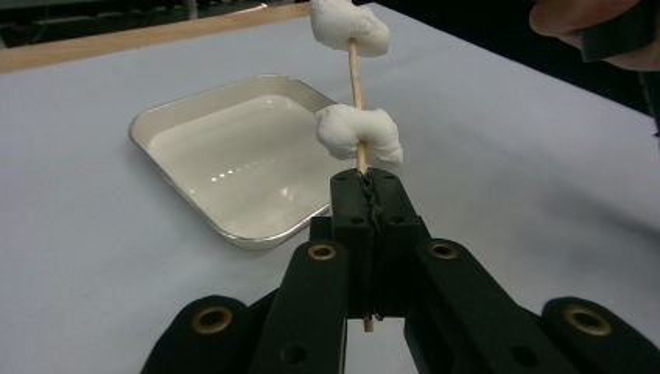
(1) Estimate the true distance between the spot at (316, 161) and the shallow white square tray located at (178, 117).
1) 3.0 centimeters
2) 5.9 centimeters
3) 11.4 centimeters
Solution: 3) 11.4 centimeters
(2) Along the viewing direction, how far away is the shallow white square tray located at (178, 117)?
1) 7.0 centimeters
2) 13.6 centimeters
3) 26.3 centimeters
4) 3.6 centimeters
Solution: 3) 26.3 centimeters
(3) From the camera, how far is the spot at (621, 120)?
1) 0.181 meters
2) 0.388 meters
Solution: 2) 0.388 meters
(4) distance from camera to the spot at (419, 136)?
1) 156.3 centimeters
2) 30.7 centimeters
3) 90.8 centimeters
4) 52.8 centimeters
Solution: 2) 30.7 centimeters
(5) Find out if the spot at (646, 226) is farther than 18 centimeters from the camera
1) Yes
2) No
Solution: 1) Yes
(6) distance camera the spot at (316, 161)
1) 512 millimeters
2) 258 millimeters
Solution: 2) 258 millimeters
